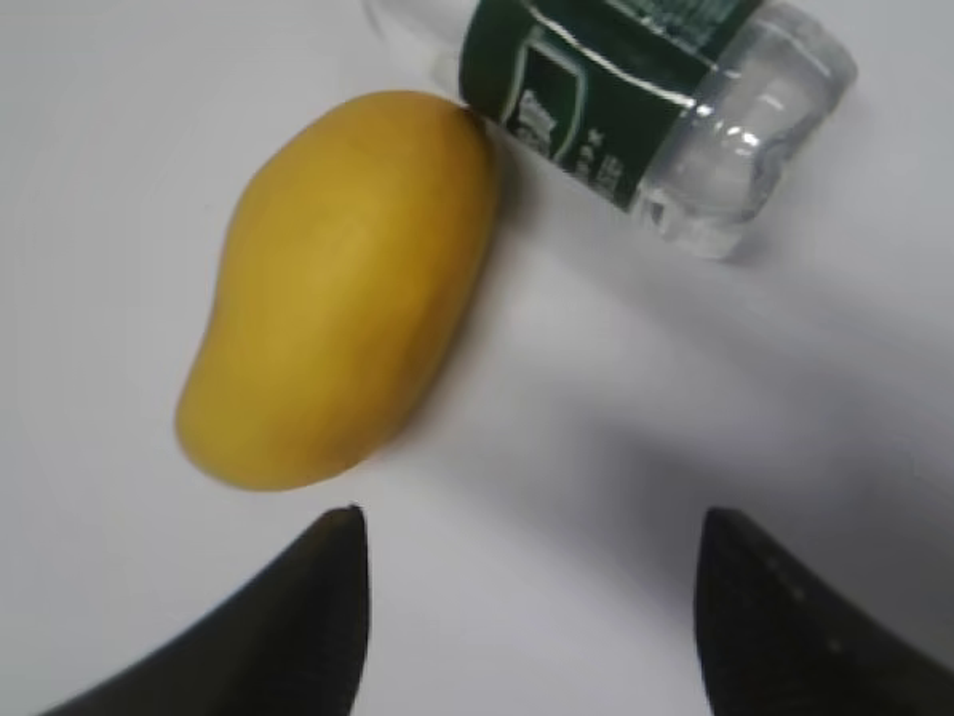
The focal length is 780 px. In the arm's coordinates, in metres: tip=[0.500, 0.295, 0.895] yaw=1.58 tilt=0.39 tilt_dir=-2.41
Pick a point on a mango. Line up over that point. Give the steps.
Mango: at (360, 230)
Going straight down, the gripper lands at: (625, 444)
Gap right in the image ≈ -0.058 m
Gap up in the image ≈ 0.060 m
Image right, in the arm's axes = (cos(yaw), sin(yaw)) = (cos(1.58), sin(1.58)) = (-0.009, 1.000)
Image up, in the arm's axes = (-sin(yaw), cos(yaw)) = (-1.000, -0.009)
Move = gap right * image right + gap up * image up = -0.058 * (-0.009, 1.000) + 0.060 * (-1.000, -0.009) = (-0.059, -0.059) m
New position = tip + move = (0.500, 0.295) + (-0.059, -0.059) = (0.441, 0.236) m
Length of the move = sqrt((-0.059)^2 + (-0.059)^2) = 0.083 m
Lined up before the move (within 0.02 m)? 0.083 >= 0.02, so no
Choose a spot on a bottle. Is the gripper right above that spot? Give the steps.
Bottle: at (676, 104)
Going straight down, the gripper lands at: (625, 444)
Gap right in the image ≈ 0.016 m
Gap up in the image ≈ 0.086 m
Image right, in the arm's axes = (cos(yaw), sin(yaw)) = (cos(1.58), sin(1.58)) = (-0.009, 1.000)
Image up, in the arm's axes = (-sin(yaw), cos(yaw)) = (-1.000, -0.009)
Move = gap right * image right + gap up * image up = 0.016 * (-0.009, 1.000) + 0.086 * (-1.000, -0.009) = (-0.086, 0.015) m
New position = tip + move = (0.500, 0.295) + (-0.086, 0.015) = (0.414, 0.310) m
Length of the move = sqrt((-0.086)^2 + 0.015^2) = 0.087 m
Lined up (within 0.02 m)? 0.087 >= 0.02, so no
